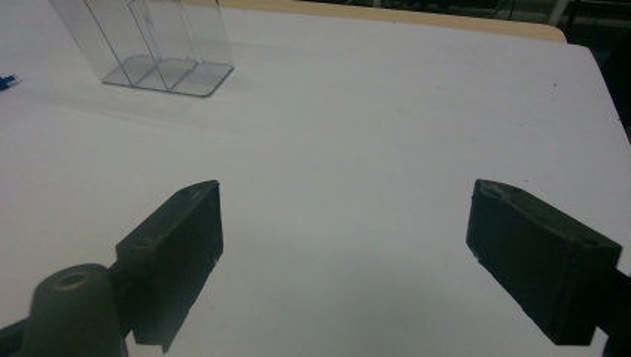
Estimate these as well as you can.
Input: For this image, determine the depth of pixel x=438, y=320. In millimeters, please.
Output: 159
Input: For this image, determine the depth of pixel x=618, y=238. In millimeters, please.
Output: 184
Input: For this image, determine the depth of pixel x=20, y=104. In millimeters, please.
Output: 302
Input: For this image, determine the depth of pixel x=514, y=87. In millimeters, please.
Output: 283
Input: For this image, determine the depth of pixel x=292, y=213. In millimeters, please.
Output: 206
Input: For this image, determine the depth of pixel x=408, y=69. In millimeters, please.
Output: 311
